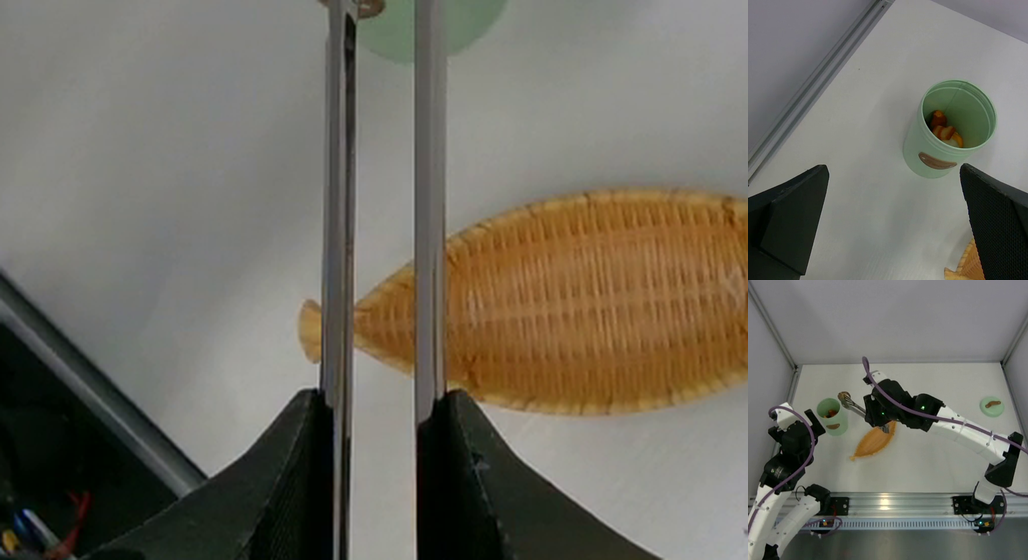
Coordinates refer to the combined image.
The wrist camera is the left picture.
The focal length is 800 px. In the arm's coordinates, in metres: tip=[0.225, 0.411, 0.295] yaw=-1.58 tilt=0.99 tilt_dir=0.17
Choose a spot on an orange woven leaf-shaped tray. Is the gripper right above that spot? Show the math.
Orange woven leaf-shaped tray: at (645, 297)
Going straight down, the gripper lands at: (527, 377)
Error right in the picture ≈ 0.058 m
Error up in the picture ≈ 0.040 m
Picture right, in the arm's axes = (cos(yaw), sin(yaw)) = (cos(-1.58), sin(-1.58)) = (-0.009, -1.000)
Picture up, in the arm's axes = (-sin(yaw), cos(yaw)) = (1.000, -0.009)
Move = error right × picture right + error up × picture up = 0.058 × (-0.009, -1.000) + 0.040 × (1.000, -0.009) = (0.039, -0.058) m
Goal = tip + move = (0.225, 0.411) + (0.039, -0.058) = (0.264, 0.353) m
Length of the move = √(0.039² + (-0.058)²) = 0.070 m
Lined up (within 0.02 m)? 0.070 ≥ 0.02, so no
